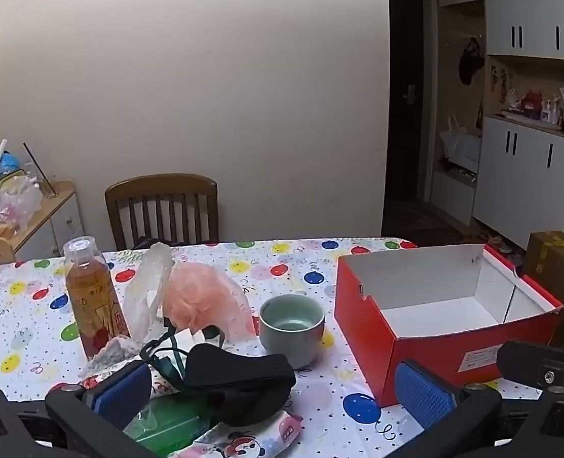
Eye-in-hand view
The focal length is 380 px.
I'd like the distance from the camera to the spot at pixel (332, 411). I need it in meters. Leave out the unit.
0.398

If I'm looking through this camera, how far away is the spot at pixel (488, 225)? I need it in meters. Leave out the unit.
2.400

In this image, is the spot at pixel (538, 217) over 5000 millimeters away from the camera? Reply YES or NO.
NO

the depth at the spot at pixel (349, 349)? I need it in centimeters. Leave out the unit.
50.0

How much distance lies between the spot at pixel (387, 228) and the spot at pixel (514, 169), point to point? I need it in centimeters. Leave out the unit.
104.7

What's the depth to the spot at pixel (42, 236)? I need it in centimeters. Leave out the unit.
95.6

